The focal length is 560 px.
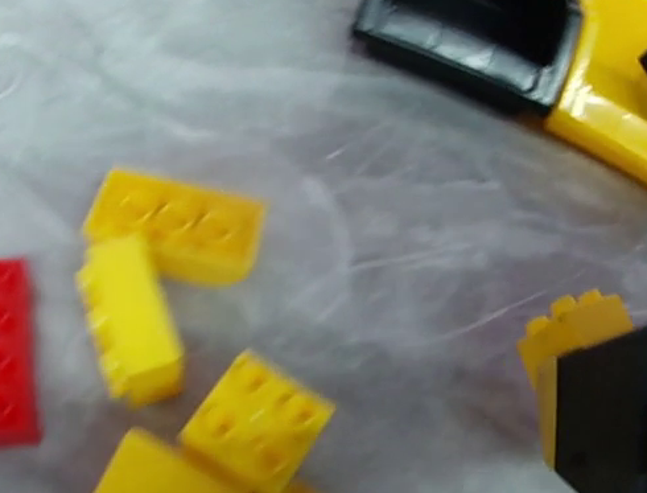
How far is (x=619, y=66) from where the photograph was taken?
0.402 m

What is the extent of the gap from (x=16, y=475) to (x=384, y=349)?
0.479ft

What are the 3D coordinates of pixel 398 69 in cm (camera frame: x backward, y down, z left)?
(-32.0, -10.7, -4.4)

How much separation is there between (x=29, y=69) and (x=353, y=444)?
0.822 feet

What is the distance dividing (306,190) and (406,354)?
8.5 centimetres

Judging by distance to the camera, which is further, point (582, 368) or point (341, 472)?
point (341, 472)

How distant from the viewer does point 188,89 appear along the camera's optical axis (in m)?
0.271

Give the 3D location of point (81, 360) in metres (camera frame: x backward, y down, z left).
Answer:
(-0.182, 0.039, 0.087)

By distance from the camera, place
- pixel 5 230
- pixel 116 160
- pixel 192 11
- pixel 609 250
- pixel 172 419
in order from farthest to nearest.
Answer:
pixel 192 11, pixel 609 250, pixel 116 160, pixel 5 230, pixel 172 419

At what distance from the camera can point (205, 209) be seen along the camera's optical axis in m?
0.204

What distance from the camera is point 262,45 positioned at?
1.002 feet

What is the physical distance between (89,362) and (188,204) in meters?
0.069

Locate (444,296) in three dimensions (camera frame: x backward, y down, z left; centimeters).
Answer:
(-23.3, 2.1, -5.1)

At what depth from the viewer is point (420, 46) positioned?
0.930 ft

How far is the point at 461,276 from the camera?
0.792 ft

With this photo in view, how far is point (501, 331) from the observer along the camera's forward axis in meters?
0.230

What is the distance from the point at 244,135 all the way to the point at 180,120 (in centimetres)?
3.3

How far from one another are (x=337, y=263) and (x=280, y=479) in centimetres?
10.6

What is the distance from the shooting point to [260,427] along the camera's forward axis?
0.483ft

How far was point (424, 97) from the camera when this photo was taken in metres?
0.310

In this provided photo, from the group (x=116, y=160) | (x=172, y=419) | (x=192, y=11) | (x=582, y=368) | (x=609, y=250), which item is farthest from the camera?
(x=192, y=11)

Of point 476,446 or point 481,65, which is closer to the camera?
point 476,446

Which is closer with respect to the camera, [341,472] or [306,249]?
[341,472]
